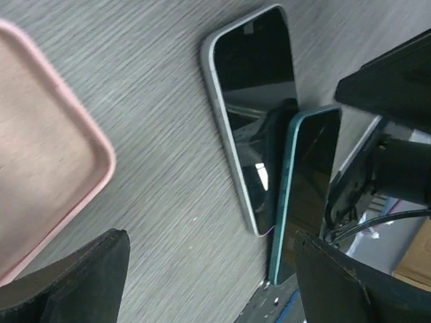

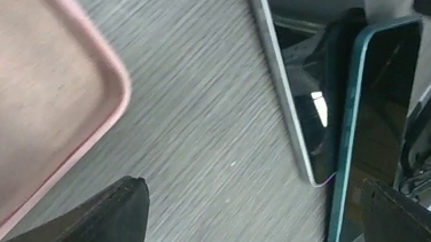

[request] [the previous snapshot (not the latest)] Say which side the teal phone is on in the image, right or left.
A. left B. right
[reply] B.
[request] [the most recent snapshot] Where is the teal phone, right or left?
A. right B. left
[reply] A.
